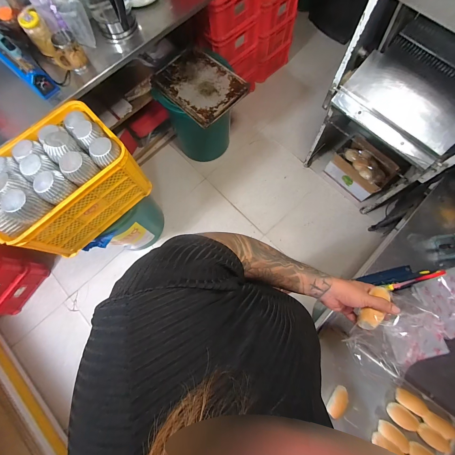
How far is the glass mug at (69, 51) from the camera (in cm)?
91.2
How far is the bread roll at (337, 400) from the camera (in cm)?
68.8
